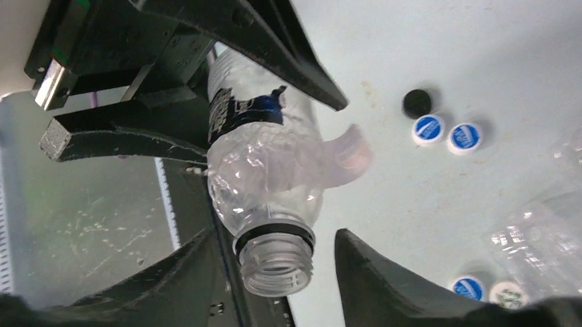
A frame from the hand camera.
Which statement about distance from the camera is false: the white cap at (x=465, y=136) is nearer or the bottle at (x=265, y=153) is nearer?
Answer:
the white cap is nearer
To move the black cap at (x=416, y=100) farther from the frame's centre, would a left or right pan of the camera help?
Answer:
left
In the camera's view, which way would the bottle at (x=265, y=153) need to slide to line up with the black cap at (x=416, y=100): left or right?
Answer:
right
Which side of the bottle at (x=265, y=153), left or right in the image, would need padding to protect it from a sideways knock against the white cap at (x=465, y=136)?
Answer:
right
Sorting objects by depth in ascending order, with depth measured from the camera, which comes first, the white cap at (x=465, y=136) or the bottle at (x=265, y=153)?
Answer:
the bottle
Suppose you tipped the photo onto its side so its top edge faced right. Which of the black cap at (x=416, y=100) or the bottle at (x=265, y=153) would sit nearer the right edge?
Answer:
the black cap
